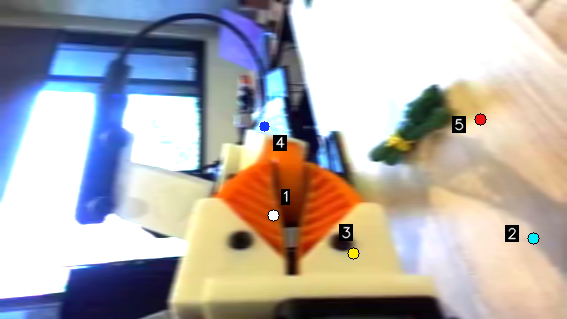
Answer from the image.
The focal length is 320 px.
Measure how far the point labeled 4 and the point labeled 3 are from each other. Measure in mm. 863 millimetres.
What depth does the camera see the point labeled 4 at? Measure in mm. 976 millimetres.
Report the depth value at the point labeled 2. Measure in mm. 198 millimetres.
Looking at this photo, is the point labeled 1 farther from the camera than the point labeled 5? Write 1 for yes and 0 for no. 0
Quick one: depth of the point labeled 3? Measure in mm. 126 millimetres.
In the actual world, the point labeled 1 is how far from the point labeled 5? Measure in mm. 182 millimetres.
